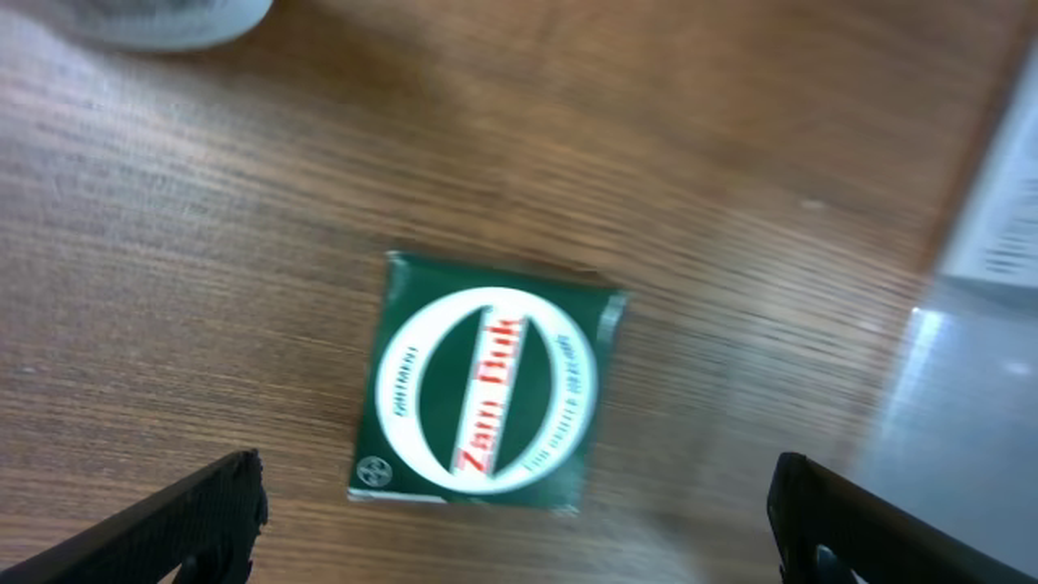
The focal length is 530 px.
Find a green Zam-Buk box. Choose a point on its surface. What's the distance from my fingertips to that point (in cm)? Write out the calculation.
Where the fingertips would meet: pixel (514, 479), depth ≈ 9.5 cm
Green Zam-Buk box: pixel (492, 349), depth ≈ 13.7 cm
Ahead = object depth - fingertip depth = 13.7 - 9.5 = 4.2 cm
Right of the fingertips ≈ -0.6 cm
Down from the fingertips ≈ -1.9 cm
Distance = √(ahead² + right² + down²) = √(4.2² + (-0.6)² + (-1.9)²) = 4.6 cm
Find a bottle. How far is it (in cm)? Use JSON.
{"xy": [138, 25], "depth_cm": 13.2}
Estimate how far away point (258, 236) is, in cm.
14.7
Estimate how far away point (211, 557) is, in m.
0.082
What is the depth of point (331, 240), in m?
0.151
